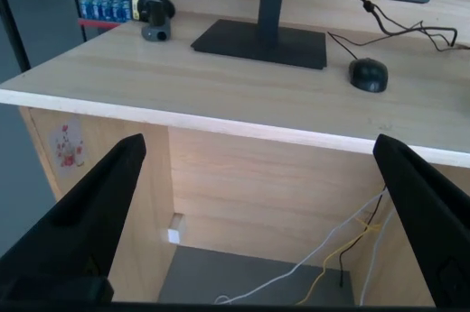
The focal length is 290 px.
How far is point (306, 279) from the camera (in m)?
1.127
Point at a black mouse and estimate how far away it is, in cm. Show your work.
Pixel: (368, 69)
Edge pixels: (350, 75), (387, 75)
Apparent span = 387 - 350 = 37 px
True span ≈ 5.1 cm
Depth = focal length · true span / apparent span = 290 · 5.1 / 37 = 40.0 cm
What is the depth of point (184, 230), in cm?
116.4
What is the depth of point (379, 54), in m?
0.568
